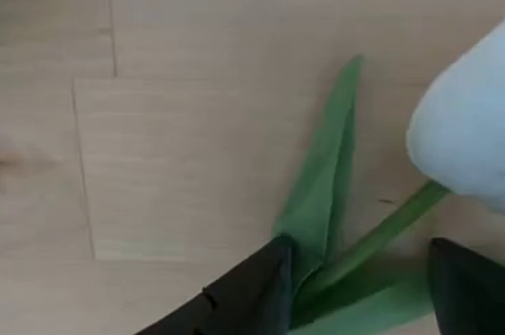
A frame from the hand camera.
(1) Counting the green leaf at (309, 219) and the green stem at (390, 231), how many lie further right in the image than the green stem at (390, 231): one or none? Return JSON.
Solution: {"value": "none"}
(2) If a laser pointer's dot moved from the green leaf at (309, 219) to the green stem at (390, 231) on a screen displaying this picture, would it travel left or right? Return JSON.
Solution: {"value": "right"}
